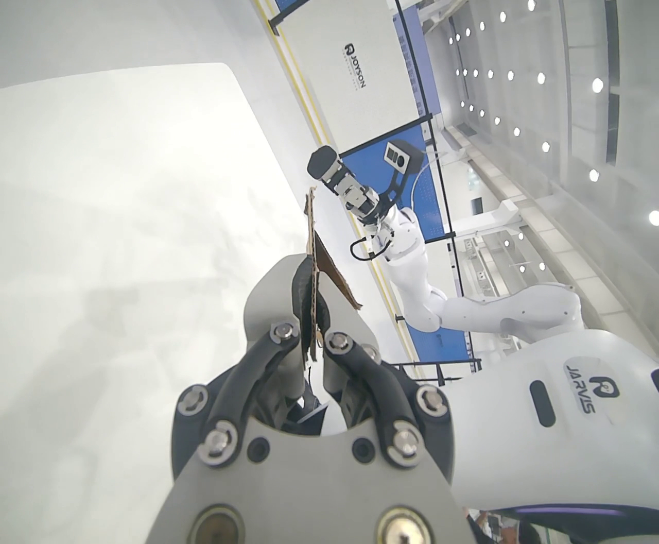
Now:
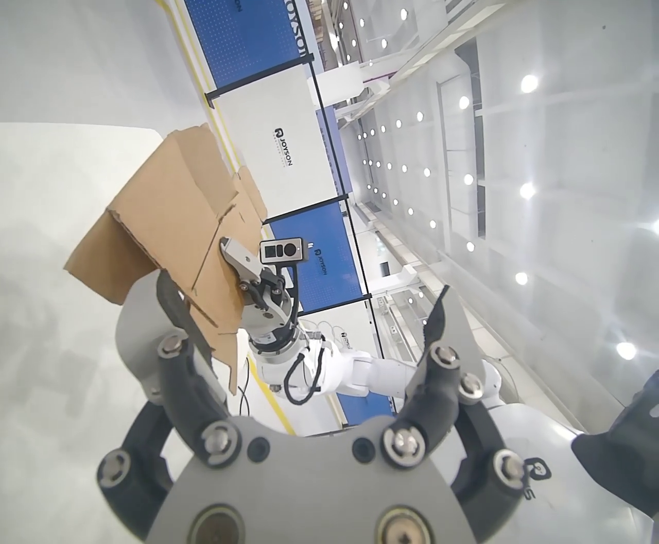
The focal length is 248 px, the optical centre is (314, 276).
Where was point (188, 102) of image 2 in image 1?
[252, 32]
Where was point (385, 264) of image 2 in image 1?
[477, 200]
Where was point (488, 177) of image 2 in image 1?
[624, 82]
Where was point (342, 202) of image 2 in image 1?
[425, 125]
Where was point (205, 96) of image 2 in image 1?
[268, 22]
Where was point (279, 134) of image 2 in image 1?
[349, 51]
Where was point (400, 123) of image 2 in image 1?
[504, 16]
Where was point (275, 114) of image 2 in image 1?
[344, 29]
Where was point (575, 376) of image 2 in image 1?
out of view
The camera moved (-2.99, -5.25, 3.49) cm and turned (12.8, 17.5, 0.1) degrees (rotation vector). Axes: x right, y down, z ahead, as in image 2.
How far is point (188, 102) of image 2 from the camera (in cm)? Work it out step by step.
Match in image 1: (252, 32)
Lens distortion: too large to triangulate
Depth ~ 209.1 cm
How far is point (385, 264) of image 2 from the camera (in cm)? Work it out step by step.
Match in image 1: (477, 200)
Lens distortion: small
Without the rotation = (477, 200) rotated by (-12.8, -17.5, -0.1) degrees = (380, 264)
Disparity in x = 380 - 385 = -5 px, too small to triangulate
Depth ~ 631.0 cm
